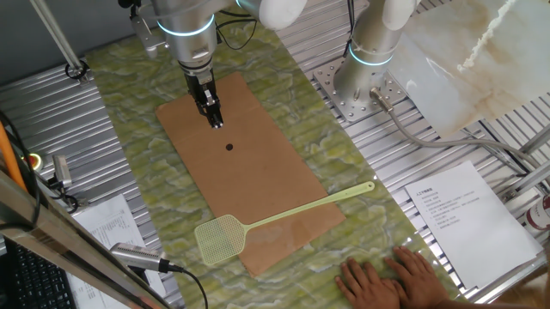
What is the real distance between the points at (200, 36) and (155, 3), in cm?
9.4
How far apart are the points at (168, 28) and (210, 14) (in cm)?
7.5
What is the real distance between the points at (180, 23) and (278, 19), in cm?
16.4
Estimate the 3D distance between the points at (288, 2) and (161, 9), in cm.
20.6
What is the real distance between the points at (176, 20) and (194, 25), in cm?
3.2
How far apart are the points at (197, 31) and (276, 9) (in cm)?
15.5
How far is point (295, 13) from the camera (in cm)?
65.7
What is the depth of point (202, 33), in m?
0.70
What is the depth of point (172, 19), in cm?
65.2
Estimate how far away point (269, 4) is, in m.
0.61
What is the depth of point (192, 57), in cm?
73.6
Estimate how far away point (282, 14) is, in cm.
63.3
